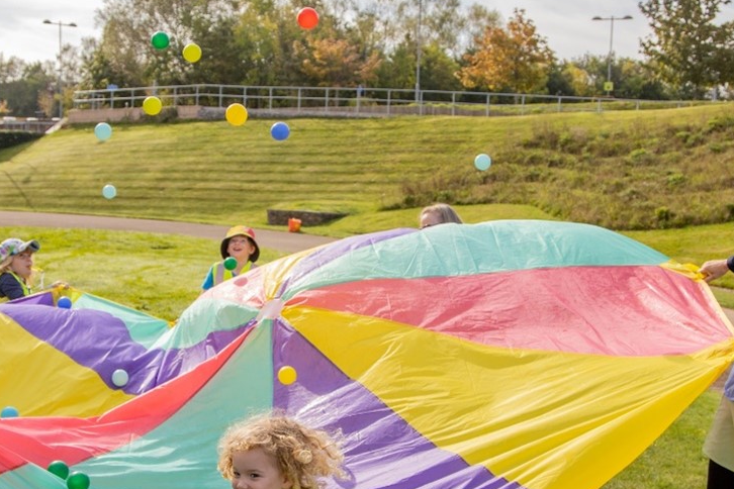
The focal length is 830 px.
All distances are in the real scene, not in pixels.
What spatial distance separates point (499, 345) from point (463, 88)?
51.0 metres

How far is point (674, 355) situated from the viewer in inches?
161

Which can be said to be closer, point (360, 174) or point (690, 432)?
point (690, 432)

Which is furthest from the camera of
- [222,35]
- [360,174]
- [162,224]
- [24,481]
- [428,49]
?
[428,49]

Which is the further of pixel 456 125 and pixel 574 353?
pixel 456 125

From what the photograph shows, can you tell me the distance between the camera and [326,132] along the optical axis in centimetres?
3273

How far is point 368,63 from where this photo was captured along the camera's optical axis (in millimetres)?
44165

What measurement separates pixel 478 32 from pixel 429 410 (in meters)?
60.6

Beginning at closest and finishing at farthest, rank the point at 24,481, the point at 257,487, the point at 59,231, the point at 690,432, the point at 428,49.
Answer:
the point at 257,487 → the point at 24,481 → the point at 690,432 → the point at 59,231 → the point at 428,49

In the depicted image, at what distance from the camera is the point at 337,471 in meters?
2.58

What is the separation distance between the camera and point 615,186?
21.7 m

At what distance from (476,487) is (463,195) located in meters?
19.6

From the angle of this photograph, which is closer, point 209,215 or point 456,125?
point 209,215

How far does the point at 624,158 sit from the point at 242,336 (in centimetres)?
2106

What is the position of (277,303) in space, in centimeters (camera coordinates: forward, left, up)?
(458, 50, -33)

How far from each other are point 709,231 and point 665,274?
13869mm

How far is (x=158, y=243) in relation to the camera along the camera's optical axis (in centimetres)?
1520

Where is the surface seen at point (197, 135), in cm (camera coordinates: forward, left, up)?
(3412, 706, 452)

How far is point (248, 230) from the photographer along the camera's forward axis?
6479 millimetres

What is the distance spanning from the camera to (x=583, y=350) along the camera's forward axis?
427cm

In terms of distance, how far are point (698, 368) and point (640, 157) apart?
20735mm

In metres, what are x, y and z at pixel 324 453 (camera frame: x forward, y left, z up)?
(2.46, 0.13, -0.62)

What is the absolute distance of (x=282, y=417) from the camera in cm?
252
